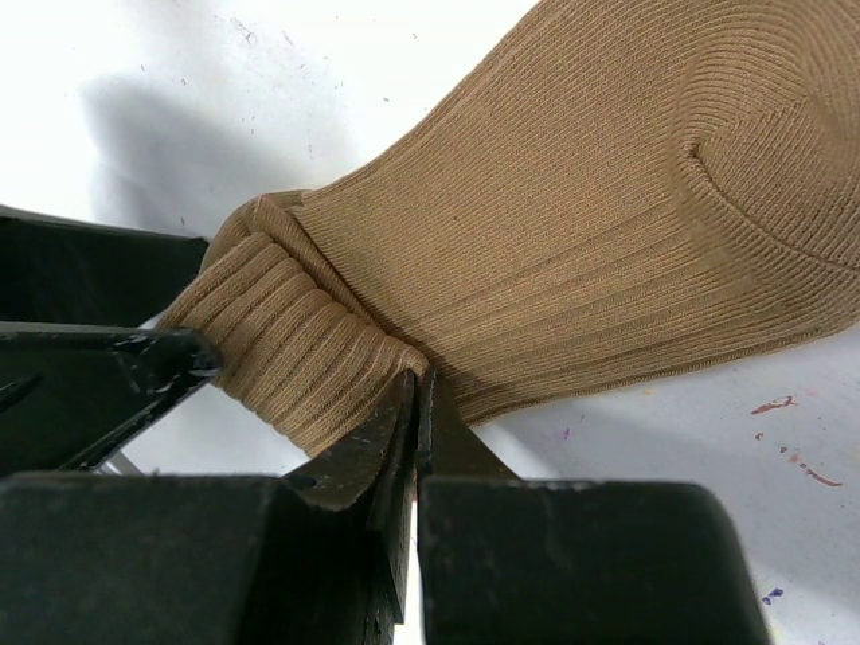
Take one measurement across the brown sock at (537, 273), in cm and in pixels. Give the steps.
True size ≈ 8.2 cm
Opposite edges: (485, 59), (567, 396)
Size in the image = √((567 - 485)² + (396 - 59)²) = 347 px
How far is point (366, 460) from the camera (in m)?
0.085
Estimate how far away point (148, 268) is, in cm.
18.6
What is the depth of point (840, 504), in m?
0.116
